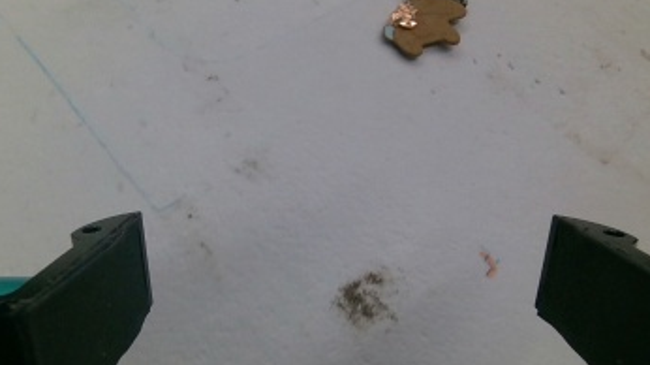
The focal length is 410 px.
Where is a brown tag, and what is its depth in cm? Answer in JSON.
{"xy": [423, 19], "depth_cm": 23.3}
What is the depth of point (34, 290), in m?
0.061
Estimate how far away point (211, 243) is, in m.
0.162
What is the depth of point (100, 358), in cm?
7.4
